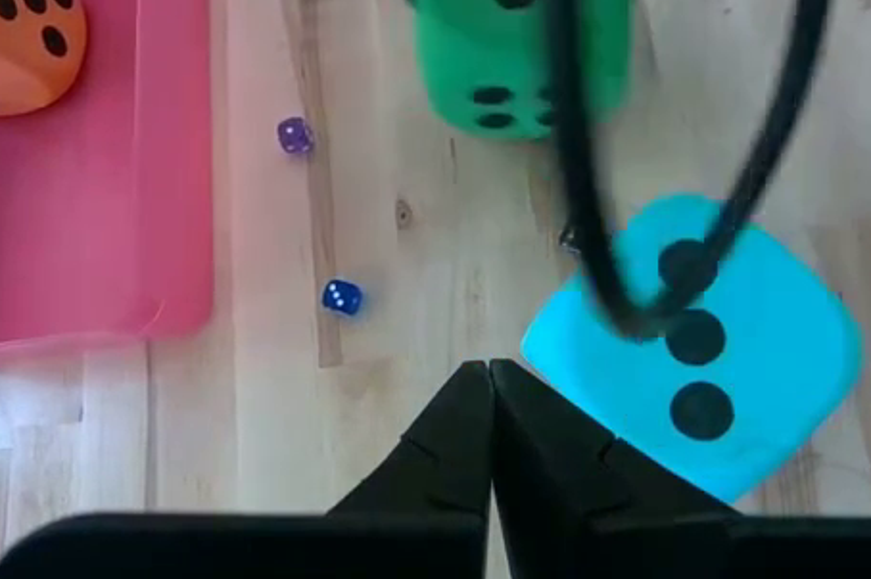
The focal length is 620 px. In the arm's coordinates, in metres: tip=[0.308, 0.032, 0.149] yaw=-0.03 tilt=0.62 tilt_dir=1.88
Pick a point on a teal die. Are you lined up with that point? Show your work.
Teal die: pixel (697, 338)
Going straight down, the gripper lands at: (549, 406)
Offset right in the picture ≈ 0.048 m
Offset up in the picture ≈ 0.017 m
Picture right, in the arm's axes = (cos(yaw), sin(yaw)) = (cos(-0.03), sin(-0.03)) = (1.000, -0.030)
Picture up, in the arm's axes = (-sin(yaw), cos(yaw)) = (0.030, 1.000)
Move = offset right × picture right + offset up × picture up = 0.048 × (1.000, -0.030) + 0.017 × (0.030, 1.000) = (0.049, 0.016) m
Target = tip + move = (0.308, 0.032) + (0.049, 0.016) = (0.357, 0.048) m
Distance to move = √(0.049² + 0.016²) = 0.052 m
Lined up (within 0.02 m)? 0.052 ≥ 0.02, so no
